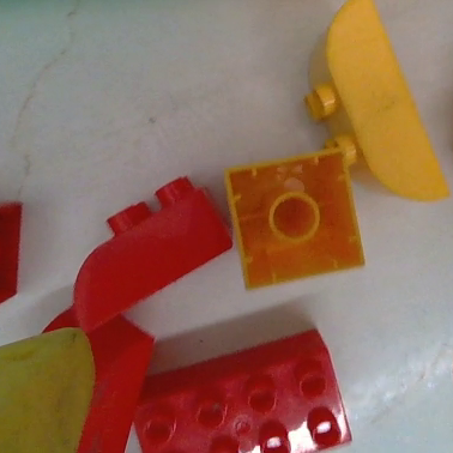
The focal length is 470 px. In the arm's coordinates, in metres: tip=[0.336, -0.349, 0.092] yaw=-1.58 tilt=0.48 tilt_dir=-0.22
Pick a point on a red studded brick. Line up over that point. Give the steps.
Red studded brick: pixel (236, 404)
Spot straight below the gripper: (251, 282)
Error right in the image ≈ -0.006 m
Error up in the image ≈ -0.033 m
Image right, in the arm's axes = (cos(yaw), sin(yaw)) = (cos(-1.58), sin(-1.58)) = (-0.009, -1.000)
Image up, in the arm's axes = (-sin(yaw), cos(yaw)) = (1.000, -0.009)
Move = error right × image right + error up × image up = -0.006 × (-0.009, -1.000) + (-0.033) × (1.000, -0.009) = (-0.033, 0.006) m
Target = tip + move = (0.336, -0.349) + (-0.033, 0.006) = (0.303, -0.343) m
Distance to move = √((-0.033)² + 0.006²) = 0.034 m
Already lined up (within 0.02 m)? 0.034 ≥ 0.02, so no
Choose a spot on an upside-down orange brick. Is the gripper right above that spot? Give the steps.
Upside-down orange brick: pixel (295, 218)
Spot straight below the gripper: (251, 282)
Error right in the image ≈ 0.010 m
Error up in the image ≈ 0.025 m
Image right, in the arm's axes = (cos(yaw), sin(yaw)) = (cos(-1.58), sin(-1.58)) = (-0.009, -1.000)
Image up, in the arm's axes = (-sin(yaw), cos(yaw)) = (1.000, -0.009)
Move = error right × image right + error up × image up = 0.010 × (-0.009, -1.000) + 0.025 × (1.000, -0.009) = (0.025, -0.010) m
Target = tip + move = (0.336, -0.349) + (0.025, -0.010) = (0.361, -0.359) m
Distance to move = √(0.025² + (-0.010)²) = 0.027 m
Lined up (within 0.02 m)? 0.027 ≥ 0.02, so no
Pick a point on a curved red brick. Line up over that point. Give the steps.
Curved red brick: pixel (151, 249)
Spot straight below the gripper: (251, 282)
Error right in the image ≈ -0.028 m
Error up in the image ≈ 0.017 m
Image right, in the arm's axes = (cos(yaw), sin(yaw)) = (cos(-1.58), sin(-1.58)) = (-0.009, -1.000)
Image up, in the arm's axes = (-sin(yaw), cos(yaw)) = (1.000, -0.009)
Move = error right × image right + error up × image up = -0.028 × (-0.009, -1.000) + 0.017 × (1.000, -0.009) = (0.017, 0.028) m
Target = tip + move = (0.336, -0.349) + (0.017, 0.028) = (0.353, -0.321) m
Distance to move = √(0.017² + 0.028²) = 0.033 m
Already lined up (within 0.02 m)? 0.033 ≥ 0.02, so no
